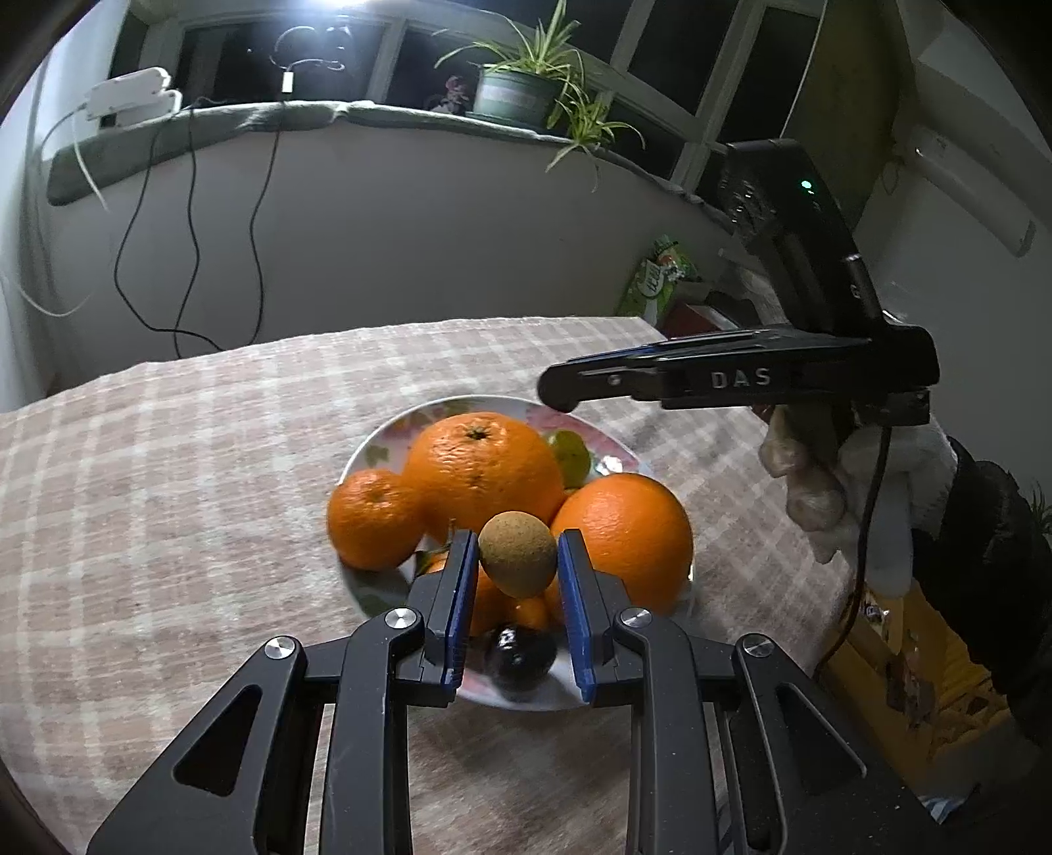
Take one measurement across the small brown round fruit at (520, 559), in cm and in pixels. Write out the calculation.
Actual span ≈ 2.8 cm
Opposite edges: (505, 512), (533, 597)
Span in pixels = √((533 - 505)² + (597 - 512)²) = 89 px
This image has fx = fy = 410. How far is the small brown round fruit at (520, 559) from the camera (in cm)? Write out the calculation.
Depth = focal length × actual span / span in pixels = 410 × 2.8 / 89 = 12.9 cm
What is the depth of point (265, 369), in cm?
25.2
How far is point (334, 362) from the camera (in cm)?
27.9
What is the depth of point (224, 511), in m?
0.169
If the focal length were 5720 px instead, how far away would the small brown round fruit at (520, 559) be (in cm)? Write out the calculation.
Depth = focal length × actual span / span in pixels = 5720 × 2.8 / 89 = 180.0 cm
